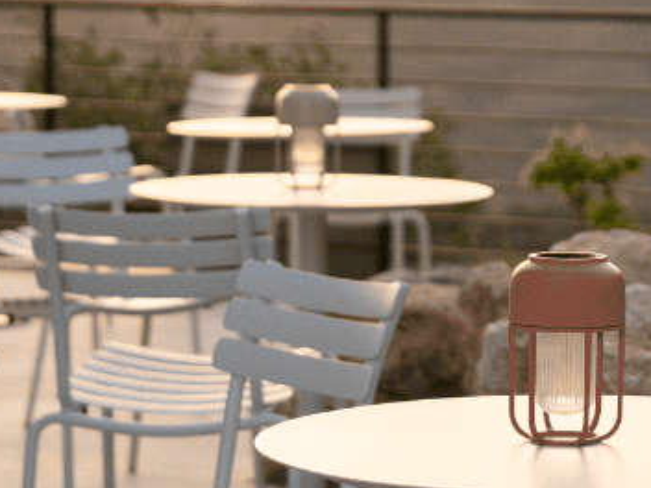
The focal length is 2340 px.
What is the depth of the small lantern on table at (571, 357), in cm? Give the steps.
Edge pixels: (566, 250), (566, 445)
True span ≈ 20.8 cm
Span in pixels = 445 - 250 = 195 px
Depth = focal length · true span / span in pixels = 2340 · 20.8 / 195 = 249.6 cm
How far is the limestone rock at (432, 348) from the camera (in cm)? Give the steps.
Edge pixels: (426, 283), (426, 398)
True span ≈ 27.0 cm
Span in pixels = 398 - 283 = 115 px
Depth = focal length · true span / span in pixels = 2340 · 27.0 / 115 = 549.4 cm
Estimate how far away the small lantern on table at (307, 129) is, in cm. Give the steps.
Edge pixels: (307, 83), (307, 185)
True span ≈ 23.3 cm
Span in pixels = 185 - 83 = 102 px
Depth = focal length · true span / span in pixels = 2340 · 23.3 / 102 = 534.5 cm
